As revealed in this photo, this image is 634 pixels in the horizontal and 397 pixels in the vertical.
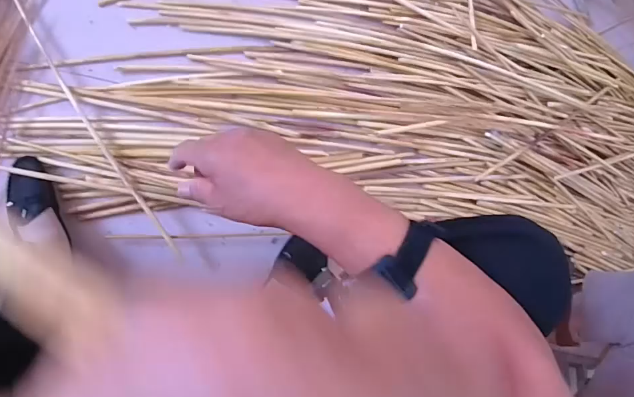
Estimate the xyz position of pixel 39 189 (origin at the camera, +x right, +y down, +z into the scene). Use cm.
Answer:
(-41.0, -1.7, 50.9)

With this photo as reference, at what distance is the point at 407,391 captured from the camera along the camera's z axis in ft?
1.20

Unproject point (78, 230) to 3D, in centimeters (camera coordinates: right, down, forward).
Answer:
(-36.5, 4.8, 55.5)

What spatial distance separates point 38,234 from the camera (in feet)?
1.66

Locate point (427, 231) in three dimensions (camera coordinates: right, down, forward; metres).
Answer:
(0.081, 0.024, 0.293)

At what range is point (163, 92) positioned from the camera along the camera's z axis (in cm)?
56.8

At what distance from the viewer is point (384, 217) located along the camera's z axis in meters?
0.29

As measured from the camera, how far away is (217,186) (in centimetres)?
30.5

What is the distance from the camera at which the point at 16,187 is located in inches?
19.48

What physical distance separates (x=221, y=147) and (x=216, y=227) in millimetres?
333

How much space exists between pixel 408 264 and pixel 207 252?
41.6 centimetres

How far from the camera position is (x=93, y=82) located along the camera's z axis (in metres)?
0.53

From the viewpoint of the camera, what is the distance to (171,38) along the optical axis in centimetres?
57.0

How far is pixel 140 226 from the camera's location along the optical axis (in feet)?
1.87
